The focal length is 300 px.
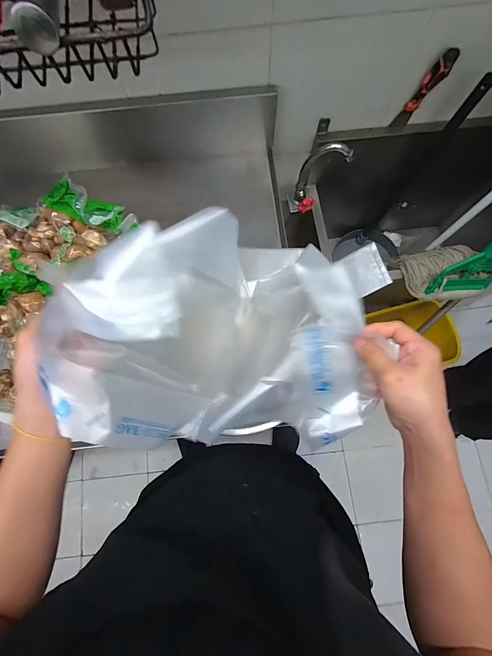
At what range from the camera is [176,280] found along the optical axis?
0.342 m

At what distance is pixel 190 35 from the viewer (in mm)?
574

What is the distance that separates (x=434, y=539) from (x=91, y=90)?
2.964ft

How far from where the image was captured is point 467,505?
318mm

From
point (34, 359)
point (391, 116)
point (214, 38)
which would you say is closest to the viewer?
point (34, 359)

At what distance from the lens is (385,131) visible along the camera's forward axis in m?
0.790

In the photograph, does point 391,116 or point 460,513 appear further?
point 391,116

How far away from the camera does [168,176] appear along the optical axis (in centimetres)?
82.4

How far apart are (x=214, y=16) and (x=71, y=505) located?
1.729m

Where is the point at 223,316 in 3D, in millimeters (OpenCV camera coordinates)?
(-31, -16, 406)

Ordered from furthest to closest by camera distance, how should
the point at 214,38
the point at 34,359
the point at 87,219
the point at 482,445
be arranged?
the point at 482,445
the point at 214,38
the point at 87,219
the point at 34,359

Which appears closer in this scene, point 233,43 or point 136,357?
point 136,357

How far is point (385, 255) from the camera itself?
1.200 meters

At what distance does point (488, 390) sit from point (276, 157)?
1087 mm

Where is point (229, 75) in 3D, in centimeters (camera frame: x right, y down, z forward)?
(-3.4, -53.1, 63.5)

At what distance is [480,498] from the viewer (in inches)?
52.67

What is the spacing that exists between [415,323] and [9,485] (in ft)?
4.237

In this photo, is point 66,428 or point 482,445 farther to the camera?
point 482,445

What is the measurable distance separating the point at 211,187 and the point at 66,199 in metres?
0.400

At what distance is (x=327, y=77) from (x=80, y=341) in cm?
78.4

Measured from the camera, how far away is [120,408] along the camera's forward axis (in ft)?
1.086

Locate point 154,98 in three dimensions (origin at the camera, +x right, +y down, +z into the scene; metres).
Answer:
(-0.202, -0.503, 0.664)

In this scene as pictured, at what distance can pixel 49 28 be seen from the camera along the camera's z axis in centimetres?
24.6
